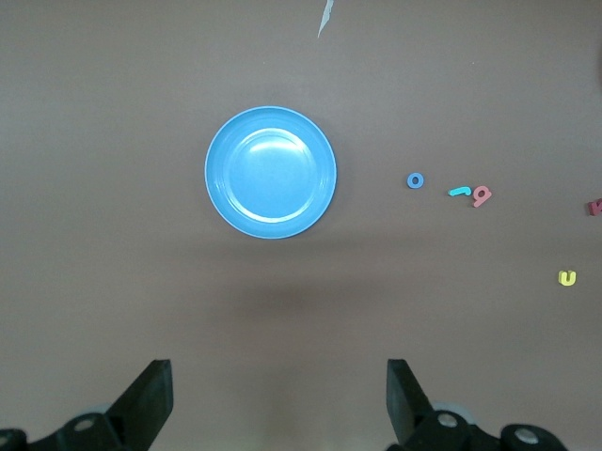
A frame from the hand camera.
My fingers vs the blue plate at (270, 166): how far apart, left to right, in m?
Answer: left 0.042
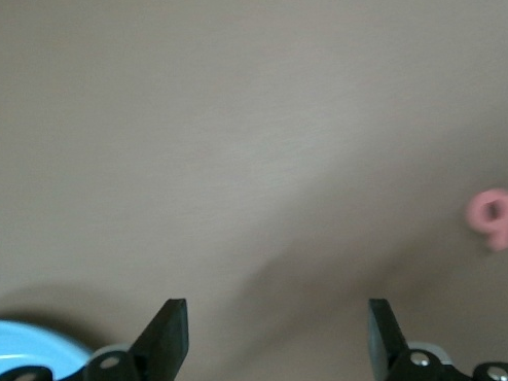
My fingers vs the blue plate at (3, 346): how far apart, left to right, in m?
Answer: left 0.170
